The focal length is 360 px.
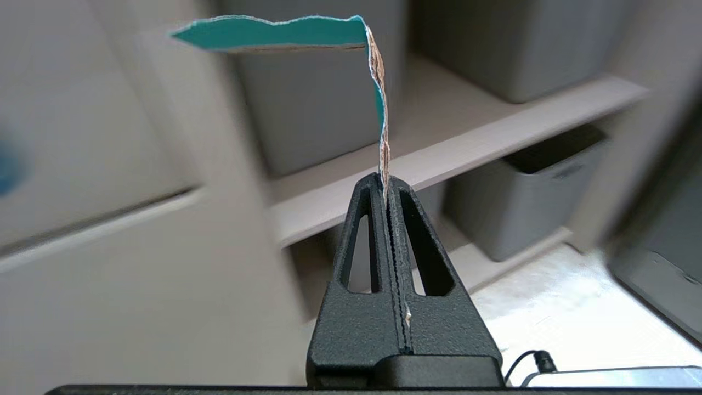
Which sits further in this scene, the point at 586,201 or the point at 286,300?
the point at 586,201

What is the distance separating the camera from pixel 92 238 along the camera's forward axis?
1.064 ft

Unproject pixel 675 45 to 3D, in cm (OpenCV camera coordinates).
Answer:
(54.9, -26.1, 60.2)

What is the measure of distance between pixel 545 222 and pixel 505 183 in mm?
182

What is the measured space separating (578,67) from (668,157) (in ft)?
0.927

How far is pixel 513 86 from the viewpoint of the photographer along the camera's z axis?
0.632m

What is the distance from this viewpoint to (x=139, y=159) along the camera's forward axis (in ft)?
1.022

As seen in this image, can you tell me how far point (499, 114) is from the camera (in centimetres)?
62.3

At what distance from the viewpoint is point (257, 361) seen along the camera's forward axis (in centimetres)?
57.0

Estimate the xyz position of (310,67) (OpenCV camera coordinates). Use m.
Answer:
(-0.048, -0.160, 0.431)

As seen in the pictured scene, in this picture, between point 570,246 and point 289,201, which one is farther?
point 570,246

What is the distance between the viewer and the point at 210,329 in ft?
1.552

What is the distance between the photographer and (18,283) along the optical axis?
320 millimetres

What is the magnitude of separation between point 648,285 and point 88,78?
103.3 cm

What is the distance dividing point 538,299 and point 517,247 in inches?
5.23

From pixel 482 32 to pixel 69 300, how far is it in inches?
28.36

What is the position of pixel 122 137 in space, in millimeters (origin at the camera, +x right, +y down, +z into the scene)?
(-187, -52, 293)

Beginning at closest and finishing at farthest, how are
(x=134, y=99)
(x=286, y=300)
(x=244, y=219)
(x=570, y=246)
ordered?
(x=134, y=99) < (x=244, y=219) < (x=286, y=300) < (x=570, y=246)

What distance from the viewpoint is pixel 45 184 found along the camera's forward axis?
29.2cm

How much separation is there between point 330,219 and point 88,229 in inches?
10.26

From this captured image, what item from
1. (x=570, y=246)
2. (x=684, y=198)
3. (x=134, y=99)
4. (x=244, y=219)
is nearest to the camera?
(x=134, y=99)

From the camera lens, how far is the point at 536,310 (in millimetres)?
820

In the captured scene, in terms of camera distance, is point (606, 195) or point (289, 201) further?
point (606, 195)
